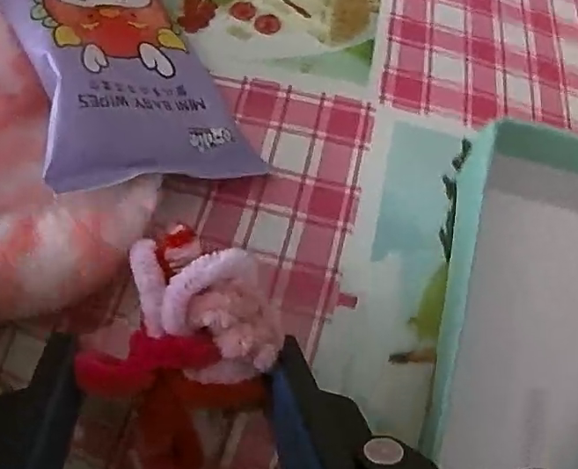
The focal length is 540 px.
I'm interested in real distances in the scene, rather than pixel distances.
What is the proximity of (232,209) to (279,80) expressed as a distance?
4.6 cm

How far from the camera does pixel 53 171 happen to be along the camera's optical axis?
0.116 meters

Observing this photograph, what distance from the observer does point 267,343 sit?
0.110 m

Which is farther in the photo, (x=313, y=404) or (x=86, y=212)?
(x=86, y=212)

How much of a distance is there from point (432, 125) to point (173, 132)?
0.257 ft

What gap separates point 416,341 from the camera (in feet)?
0.444

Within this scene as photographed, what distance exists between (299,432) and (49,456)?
43mm

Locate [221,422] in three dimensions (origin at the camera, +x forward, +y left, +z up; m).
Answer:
(0.124, 0.015, -0.045)

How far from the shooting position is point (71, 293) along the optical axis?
123 millimetres

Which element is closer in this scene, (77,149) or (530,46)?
(77,149)

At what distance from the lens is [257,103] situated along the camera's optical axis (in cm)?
16.0

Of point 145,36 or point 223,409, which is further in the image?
point 145,36

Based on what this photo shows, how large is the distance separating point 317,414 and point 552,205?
0.100m

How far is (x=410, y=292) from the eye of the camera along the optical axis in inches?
5.53

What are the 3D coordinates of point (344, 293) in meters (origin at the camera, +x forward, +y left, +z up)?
(0.139, -0.015, -0.015)

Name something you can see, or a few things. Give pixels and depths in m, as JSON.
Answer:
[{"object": "wipes pack", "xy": [121, 80], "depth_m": 0.135}]

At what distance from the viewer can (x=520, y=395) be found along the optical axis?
12.8 cm

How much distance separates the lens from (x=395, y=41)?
0.173 meters
